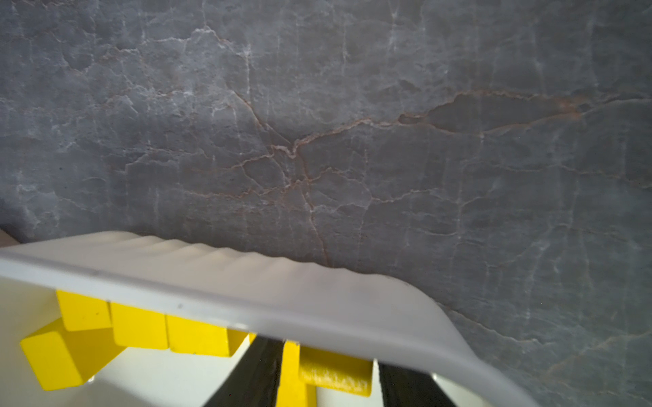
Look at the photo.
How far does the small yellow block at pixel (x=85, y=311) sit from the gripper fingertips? approx 11.2 centimeters
